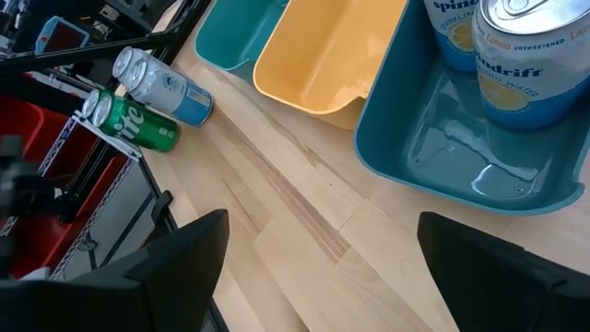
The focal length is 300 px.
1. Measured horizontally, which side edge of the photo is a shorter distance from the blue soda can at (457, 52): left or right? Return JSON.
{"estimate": "right"}
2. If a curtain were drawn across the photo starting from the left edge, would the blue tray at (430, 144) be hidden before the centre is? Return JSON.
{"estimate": "no"}
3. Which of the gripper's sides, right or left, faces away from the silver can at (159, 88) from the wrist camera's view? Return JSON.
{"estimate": "right"}
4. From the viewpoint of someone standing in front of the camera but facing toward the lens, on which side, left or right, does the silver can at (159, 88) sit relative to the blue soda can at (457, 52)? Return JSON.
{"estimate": "right"}
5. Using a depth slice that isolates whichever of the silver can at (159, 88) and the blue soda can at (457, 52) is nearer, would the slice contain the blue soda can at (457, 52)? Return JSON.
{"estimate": "yes"}
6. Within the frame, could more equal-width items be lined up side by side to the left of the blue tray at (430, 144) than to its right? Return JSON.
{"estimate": "yes"}
